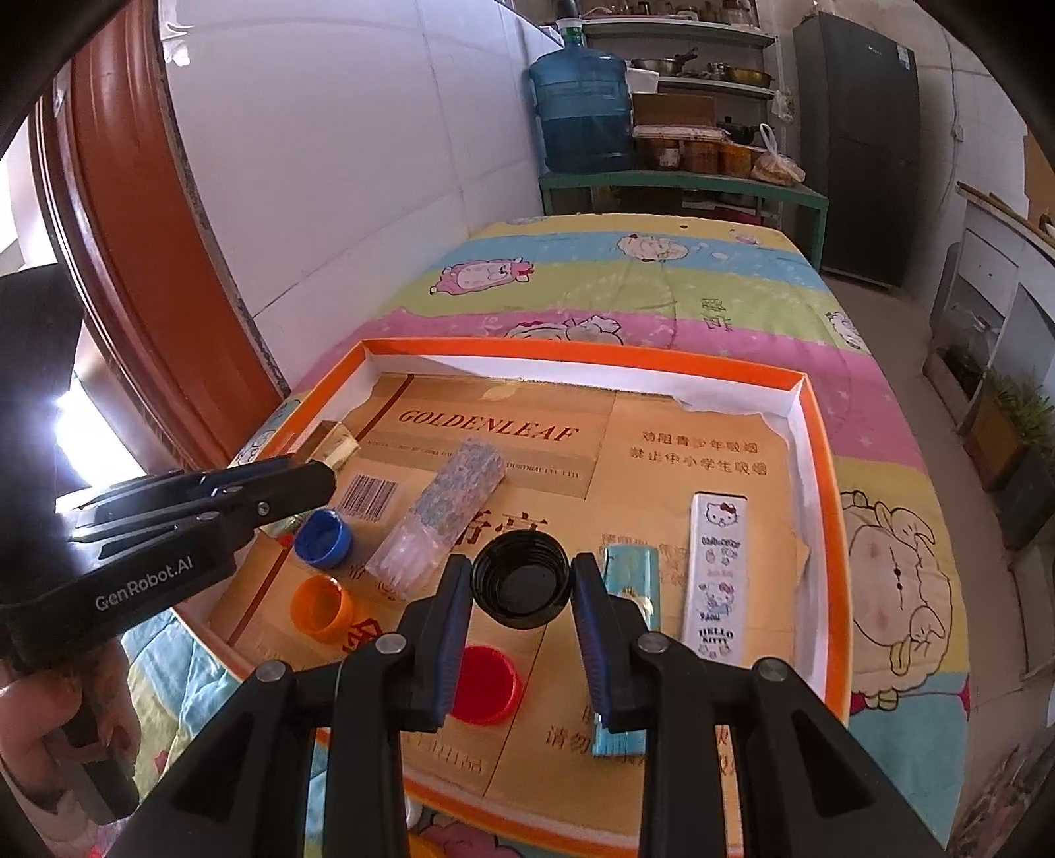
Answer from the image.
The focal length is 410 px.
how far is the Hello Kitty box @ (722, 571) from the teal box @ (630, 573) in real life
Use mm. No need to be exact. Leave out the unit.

37

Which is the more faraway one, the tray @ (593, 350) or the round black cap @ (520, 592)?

tray

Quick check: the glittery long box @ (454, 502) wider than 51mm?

nope

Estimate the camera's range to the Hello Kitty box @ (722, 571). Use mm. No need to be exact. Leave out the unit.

141

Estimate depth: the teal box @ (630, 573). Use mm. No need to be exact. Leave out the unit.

147

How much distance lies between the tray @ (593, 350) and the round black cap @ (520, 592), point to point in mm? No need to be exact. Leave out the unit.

156

